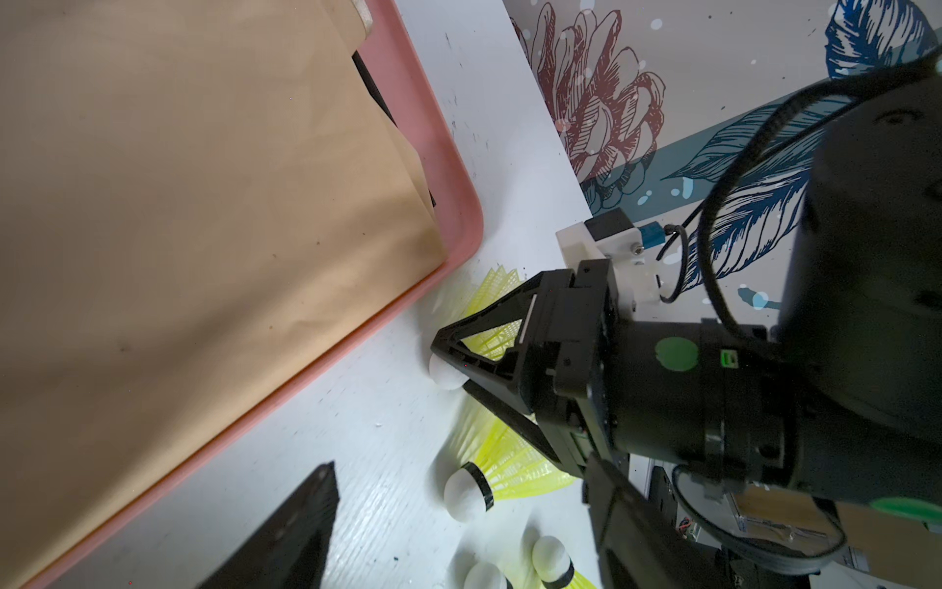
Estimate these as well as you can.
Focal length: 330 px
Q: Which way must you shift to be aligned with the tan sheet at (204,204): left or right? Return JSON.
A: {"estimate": "left"}
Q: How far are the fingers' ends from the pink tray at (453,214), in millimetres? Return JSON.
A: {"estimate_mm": 177}
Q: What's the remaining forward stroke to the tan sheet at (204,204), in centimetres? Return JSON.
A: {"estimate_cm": 6.8}
